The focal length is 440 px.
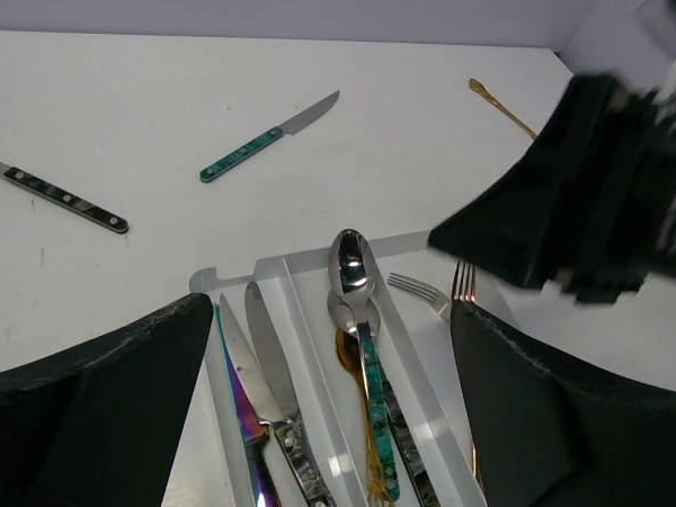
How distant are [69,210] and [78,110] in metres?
0.134

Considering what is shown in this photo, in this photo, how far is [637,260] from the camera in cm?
19.0

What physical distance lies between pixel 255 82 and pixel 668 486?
1.871 ft

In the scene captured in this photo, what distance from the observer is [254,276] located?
384mm

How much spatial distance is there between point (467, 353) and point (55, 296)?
0.335 metres

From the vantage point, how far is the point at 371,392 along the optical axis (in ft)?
1.107

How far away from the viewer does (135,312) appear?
35.1cm

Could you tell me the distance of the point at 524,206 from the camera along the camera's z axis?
0.711 feet

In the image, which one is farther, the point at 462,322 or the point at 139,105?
the point at 139,105

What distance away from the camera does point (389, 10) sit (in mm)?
649

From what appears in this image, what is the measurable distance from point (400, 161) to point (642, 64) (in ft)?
1.629

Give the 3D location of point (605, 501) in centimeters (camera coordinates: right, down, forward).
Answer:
(4.0, 3.7, 6.5)

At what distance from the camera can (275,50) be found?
0.603 m

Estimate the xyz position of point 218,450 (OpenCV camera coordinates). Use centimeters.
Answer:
(-8.4, 13.7, 30.7)

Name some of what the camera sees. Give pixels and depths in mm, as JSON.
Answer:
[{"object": "gold spoon", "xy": [373, 459], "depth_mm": 316}, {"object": "teal-handled spoon", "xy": [370, 356], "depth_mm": 350}, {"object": "silver knife", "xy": [273, 373], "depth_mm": 343}, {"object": "iridescent knife", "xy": [247, 419], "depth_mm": 317}, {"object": "silver fork", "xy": [420, 291], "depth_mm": 419}]

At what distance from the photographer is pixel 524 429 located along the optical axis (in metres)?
0.087

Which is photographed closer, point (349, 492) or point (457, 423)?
point (349, 492)

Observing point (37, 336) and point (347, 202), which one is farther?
point (347, 202)
